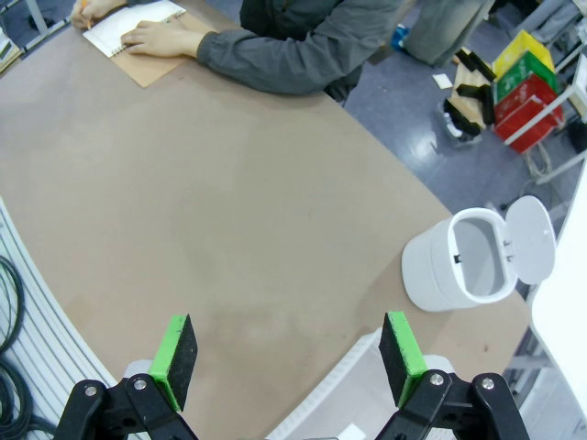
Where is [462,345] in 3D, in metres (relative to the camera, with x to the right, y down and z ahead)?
(0.292, 0.200, 0.500)

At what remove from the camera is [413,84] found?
184.8cm

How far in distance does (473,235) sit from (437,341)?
0.602 ft

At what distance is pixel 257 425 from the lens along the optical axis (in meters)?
0.41

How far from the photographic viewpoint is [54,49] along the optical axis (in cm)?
53.7

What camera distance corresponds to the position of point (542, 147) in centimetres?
190.1

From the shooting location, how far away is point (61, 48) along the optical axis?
1.772 feet

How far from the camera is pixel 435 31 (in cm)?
162.3

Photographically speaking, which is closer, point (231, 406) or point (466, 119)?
point (231, 406)

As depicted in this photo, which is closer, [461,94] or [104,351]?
[104,351]

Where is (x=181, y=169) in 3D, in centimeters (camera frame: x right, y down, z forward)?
(-17.9, -9.6, 50.5)

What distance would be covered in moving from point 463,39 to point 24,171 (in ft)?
7.18

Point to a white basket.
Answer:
(316, 403)

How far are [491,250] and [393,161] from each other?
0.23m

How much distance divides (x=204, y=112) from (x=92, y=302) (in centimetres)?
36.5

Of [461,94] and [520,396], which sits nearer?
[520,396]

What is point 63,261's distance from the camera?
0.43m

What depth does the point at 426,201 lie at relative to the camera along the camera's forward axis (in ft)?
1.86
